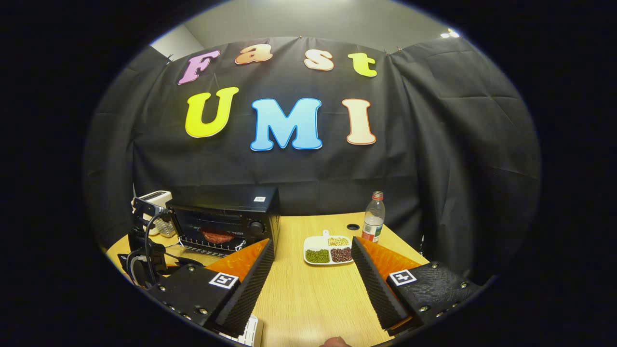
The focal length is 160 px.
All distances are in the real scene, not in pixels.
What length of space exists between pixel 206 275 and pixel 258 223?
294 mm

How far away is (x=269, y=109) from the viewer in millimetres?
653

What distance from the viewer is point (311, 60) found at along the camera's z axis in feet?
2.13

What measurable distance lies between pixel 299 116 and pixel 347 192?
18.36 inches

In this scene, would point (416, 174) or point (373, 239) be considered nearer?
point (373, 239)

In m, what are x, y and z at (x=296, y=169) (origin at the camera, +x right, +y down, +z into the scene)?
(-0.064, -0.036, 0.698)

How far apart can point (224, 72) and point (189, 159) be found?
59.1 centimetres

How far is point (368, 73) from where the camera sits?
2.305 feet

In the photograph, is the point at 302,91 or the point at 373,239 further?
the point at 302,91

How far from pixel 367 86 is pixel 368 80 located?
0.07 meters

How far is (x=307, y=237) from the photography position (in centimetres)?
47.6

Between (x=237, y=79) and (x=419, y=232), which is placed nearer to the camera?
(x=237, y=79)

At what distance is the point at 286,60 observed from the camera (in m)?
0.63

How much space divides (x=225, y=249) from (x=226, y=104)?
719mm

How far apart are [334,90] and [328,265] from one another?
844 millimetres

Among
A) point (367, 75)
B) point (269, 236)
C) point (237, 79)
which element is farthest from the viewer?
point (367, 75)

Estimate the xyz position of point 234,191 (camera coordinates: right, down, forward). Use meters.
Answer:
(-0.255, 0.058, 0.479)

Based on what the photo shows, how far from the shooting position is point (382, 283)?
0.06 metres

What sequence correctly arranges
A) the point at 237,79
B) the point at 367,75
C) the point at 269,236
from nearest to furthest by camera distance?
the point at 269,236 → the point at 237,79 → the point at 367,75

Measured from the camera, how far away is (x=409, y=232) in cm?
73.2

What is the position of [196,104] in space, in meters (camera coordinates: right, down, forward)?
(-0.619, -0.445, 0.581)

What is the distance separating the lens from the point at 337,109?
2.282 ft

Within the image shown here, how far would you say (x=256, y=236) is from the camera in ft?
1.14
